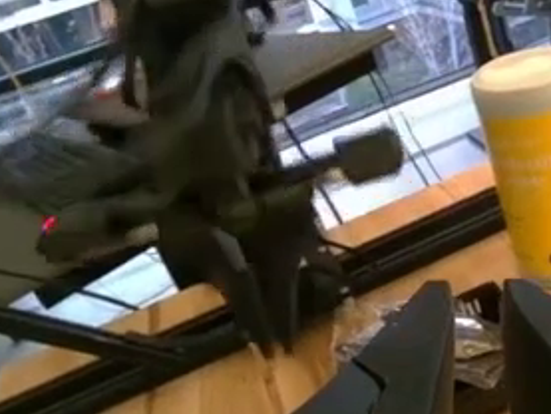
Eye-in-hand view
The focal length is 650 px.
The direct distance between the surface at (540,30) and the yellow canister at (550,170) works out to 306.0 cm.
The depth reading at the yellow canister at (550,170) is 53.3 cm.
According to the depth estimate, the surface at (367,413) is 6.2 cm from the camera.
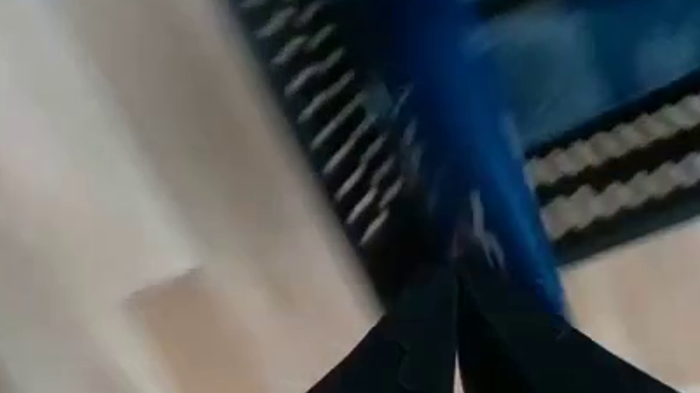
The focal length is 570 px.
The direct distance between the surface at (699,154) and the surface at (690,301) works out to 7.8 cm.
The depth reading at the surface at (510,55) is 14.7 cm.
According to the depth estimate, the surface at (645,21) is 13.4 cm from the camera.
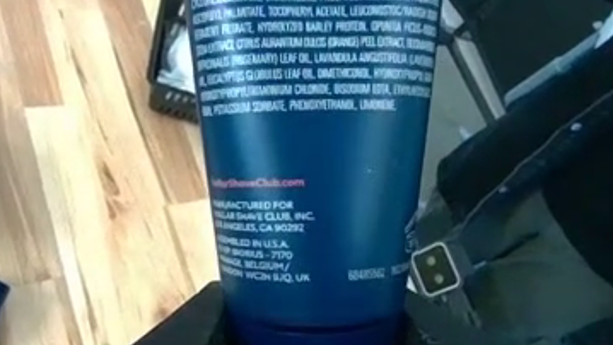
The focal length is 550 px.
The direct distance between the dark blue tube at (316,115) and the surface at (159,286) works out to 37.2 cm.
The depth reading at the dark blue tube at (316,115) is 8.1 cm.
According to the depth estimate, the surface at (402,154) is 8.5 cm from the camera.
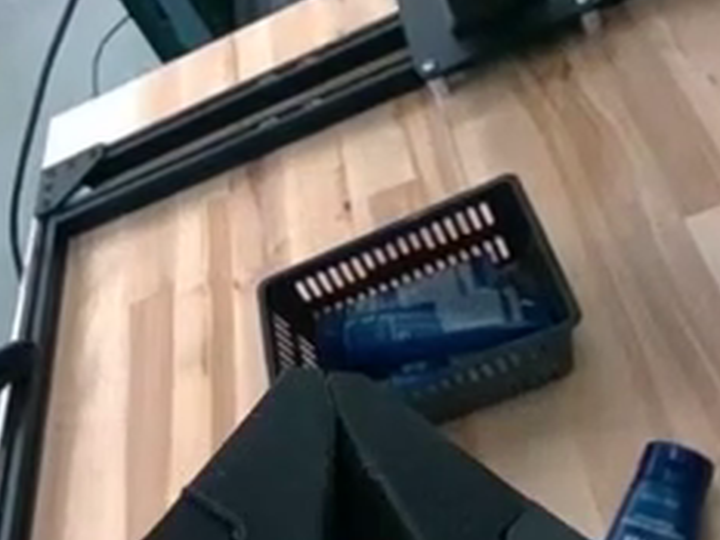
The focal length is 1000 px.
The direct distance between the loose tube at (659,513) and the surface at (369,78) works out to 40.0 cm.
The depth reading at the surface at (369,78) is 73.0 cm.
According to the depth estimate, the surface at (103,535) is 56.9 cm from the camera.
